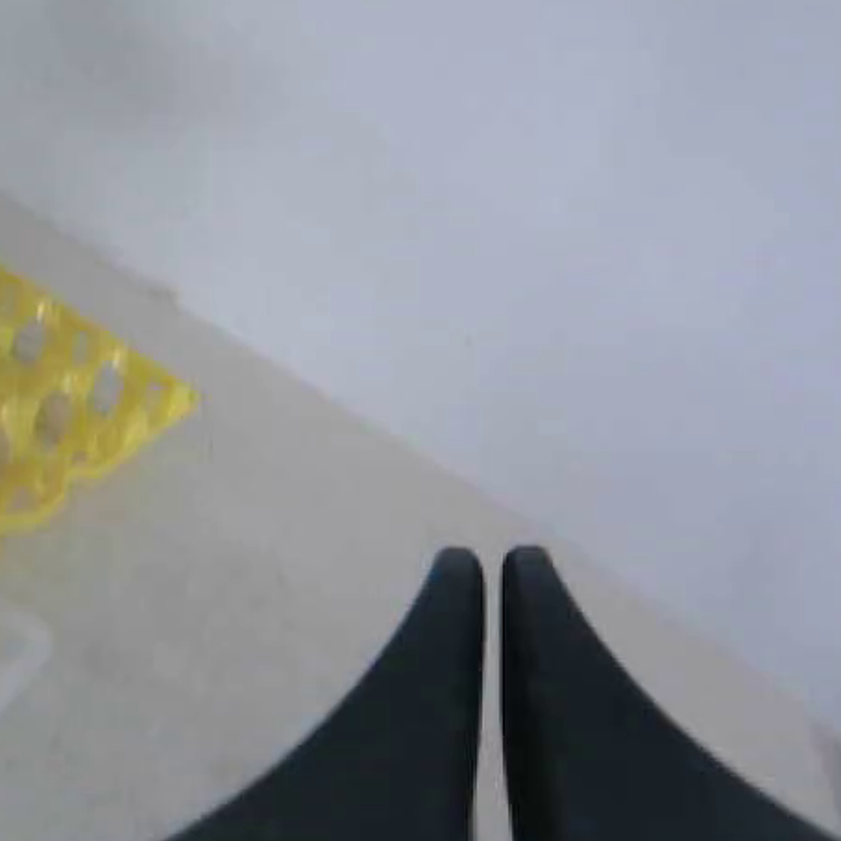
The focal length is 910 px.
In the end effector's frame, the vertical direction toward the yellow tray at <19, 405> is down.
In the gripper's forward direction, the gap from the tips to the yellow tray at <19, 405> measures 12 in.
